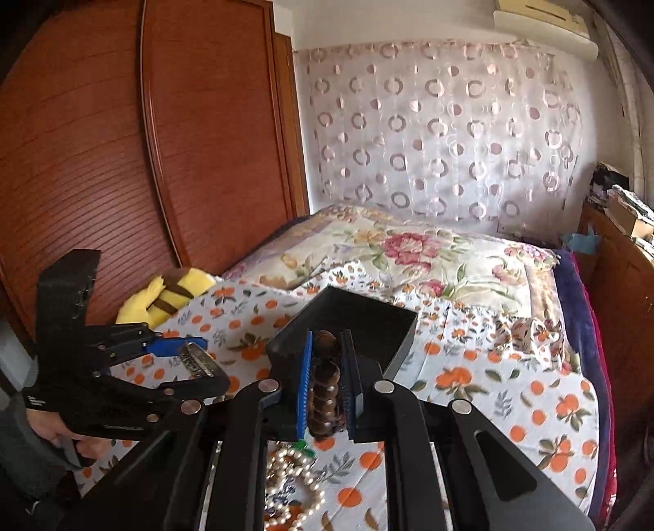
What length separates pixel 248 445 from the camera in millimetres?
52

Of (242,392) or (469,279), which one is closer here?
(242,392)

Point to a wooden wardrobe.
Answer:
[122, 142]

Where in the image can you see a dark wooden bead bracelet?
(324, 384)

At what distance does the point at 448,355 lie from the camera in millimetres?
277

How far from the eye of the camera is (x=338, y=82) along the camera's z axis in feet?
5.419

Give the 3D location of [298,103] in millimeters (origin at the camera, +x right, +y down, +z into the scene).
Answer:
(-248, -1584, 1915)

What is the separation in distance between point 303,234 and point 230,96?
75.5 cm

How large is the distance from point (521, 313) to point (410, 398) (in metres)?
0.846

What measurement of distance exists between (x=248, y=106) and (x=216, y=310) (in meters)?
1.019

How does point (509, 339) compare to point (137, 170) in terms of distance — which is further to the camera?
point (137, 170)

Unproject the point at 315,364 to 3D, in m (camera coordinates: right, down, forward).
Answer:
(-0.004, 0.041, 0.110)

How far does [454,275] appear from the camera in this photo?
878 millimetres

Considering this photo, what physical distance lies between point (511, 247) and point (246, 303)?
1.205 m

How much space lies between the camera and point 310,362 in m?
0.095

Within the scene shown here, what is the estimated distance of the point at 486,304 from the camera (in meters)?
0.712

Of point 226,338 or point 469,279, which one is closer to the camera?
point 226,338

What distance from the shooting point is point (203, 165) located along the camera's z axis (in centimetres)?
85.6

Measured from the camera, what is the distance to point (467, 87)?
120.4 cm
